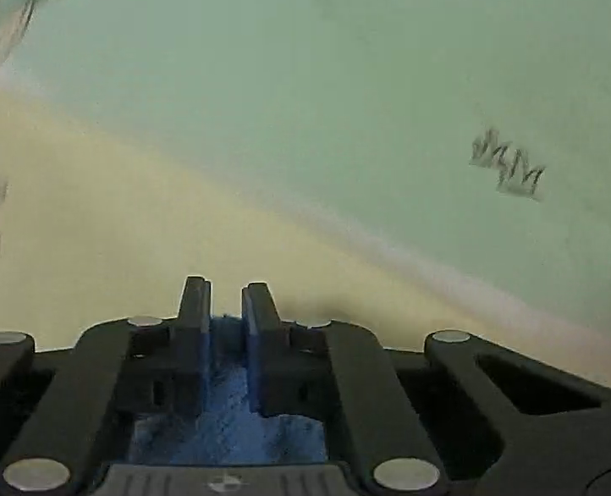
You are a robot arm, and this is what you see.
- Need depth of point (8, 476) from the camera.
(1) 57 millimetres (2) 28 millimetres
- 1
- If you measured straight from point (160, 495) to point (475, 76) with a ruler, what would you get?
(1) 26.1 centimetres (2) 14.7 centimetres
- 1
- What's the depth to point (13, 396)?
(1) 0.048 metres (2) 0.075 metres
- 2
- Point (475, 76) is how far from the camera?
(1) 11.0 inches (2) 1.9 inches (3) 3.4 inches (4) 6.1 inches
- 1
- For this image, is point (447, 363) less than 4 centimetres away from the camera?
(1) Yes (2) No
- 2
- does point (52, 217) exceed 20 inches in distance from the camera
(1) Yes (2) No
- 2
